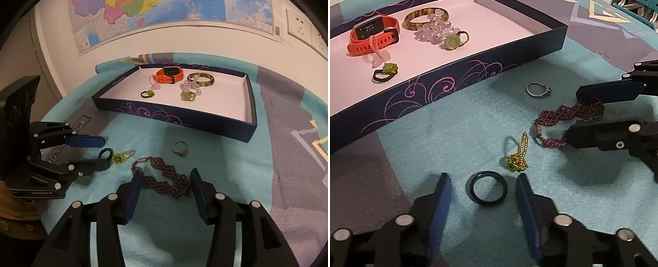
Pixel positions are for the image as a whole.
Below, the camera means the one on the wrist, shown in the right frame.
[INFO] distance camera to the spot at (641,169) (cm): 14.1
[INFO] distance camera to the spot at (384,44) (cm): 21.1
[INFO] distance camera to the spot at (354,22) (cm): 21.6
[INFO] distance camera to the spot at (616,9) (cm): 39.2
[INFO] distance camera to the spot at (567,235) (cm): 6.8
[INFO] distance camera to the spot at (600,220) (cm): 11.8
